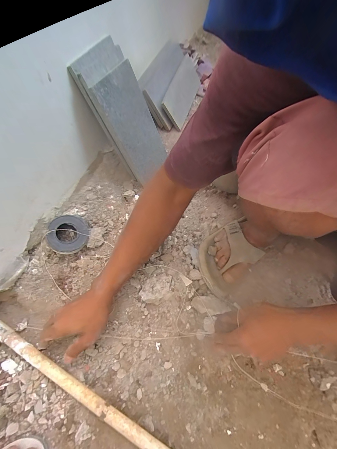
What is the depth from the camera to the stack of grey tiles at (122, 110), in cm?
50.6
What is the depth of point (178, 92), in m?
0.753
